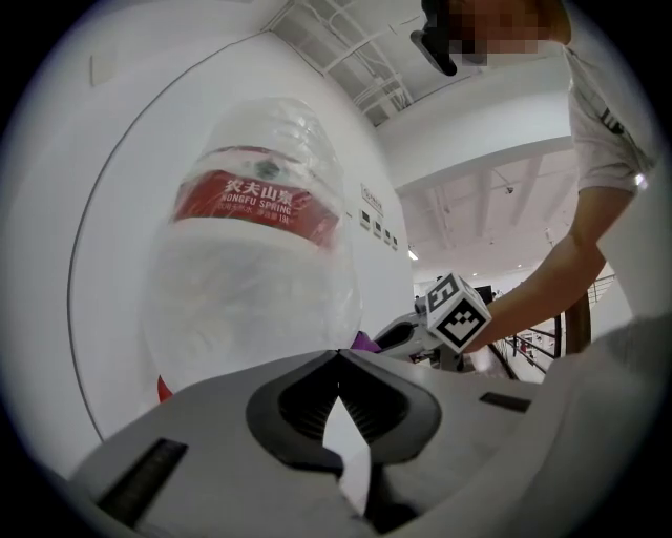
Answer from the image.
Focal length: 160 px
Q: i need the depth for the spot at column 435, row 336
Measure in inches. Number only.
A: 7.4
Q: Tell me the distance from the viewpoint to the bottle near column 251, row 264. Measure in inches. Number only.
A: 4.6
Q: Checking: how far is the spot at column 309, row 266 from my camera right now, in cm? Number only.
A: 15.0
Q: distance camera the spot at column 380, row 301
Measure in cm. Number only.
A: 80.6
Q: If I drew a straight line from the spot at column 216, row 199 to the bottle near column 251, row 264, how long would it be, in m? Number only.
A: 0.073
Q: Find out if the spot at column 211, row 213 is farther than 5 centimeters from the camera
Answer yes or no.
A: Yes
